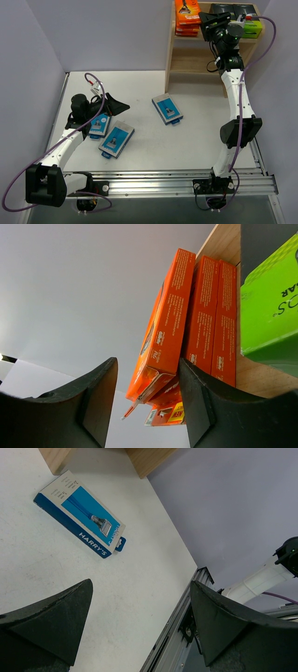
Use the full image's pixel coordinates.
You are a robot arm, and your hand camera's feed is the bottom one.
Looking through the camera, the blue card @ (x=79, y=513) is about 0.40 m away.
